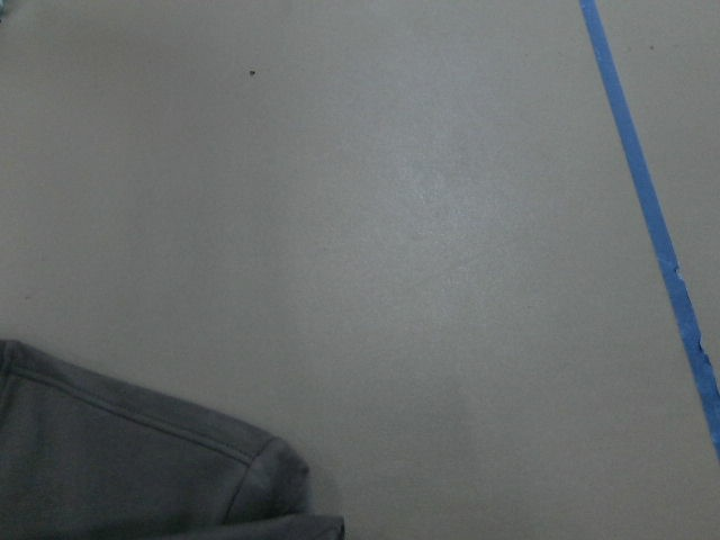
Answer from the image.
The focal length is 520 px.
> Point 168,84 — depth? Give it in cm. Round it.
Estimated at 31 centimeters.
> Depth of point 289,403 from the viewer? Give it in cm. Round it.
It's about 24 centimeters away.
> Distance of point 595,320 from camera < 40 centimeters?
yep
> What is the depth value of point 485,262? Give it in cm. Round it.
It's 27 centimeters away.
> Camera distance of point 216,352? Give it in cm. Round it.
Around 25 centimeters.
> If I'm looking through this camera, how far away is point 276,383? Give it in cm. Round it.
25 centimeters.
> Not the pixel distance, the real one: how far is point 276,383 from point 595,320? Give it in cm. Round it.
About 16 centimeters, straight-line.
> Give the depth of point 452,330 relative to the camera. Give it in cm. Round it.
Point 452,330 sits about 26 centimeters away.
